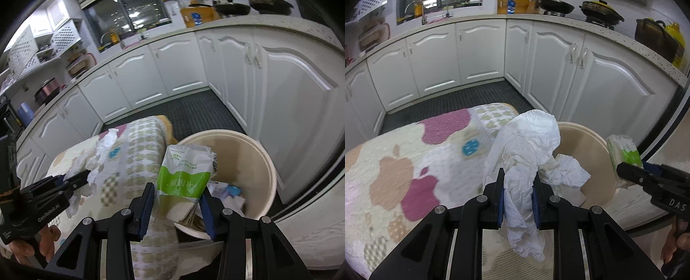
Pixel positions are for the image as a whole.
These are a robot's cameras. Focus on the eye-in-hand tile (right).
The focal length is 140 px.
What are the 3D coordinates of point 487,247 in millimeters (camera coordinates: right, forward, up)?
(-38, 134, -136)

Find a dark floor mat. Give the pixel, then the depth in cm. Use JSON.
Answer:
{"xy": [465, 100], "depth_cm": 120.5}

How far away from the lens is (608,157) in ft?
1.129

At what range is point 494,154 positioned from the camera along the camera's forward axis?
0.128 m

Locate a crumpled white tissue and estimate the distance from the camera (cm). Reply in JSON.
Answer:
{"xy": [526, 149], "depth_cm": 11.5}

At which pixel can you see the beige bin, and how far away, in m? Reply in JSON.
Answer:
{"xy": [594, 147], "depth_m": 0.390}

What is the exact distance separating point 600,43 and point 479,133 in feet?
1.926

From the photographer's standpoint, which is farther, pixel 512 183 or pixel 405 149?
pixel 405 149

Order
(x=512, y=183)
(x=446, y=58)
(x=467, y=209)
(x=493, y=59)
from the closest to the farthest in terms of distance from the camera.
(x=467, y=209), (x=512, y=183), (x=446, y=58), (x=493, y=59)

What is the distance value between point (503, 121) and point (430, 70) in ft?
4.042

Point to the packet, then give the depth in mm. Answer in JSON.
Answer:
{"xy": [624, 152], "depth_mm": 139}

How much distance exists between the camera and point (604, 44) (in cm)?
38.3

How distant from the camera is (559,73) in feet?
2.318

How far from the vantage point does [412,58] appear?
810mm

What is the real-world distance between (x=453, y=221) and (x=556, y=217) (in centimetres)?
5.7

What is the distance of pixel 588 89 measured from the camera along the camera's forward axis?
1.860ft

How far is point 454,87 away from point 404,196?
1.364 m

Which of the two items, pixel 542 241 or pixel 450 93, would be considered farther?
pixel 450 93

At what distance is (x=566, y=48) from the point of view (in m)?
0.575

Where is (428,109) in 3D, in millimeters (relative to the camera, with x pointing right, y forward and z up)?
(-831, 1092, 285)

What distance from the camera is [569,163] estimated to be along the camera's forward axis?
119mm
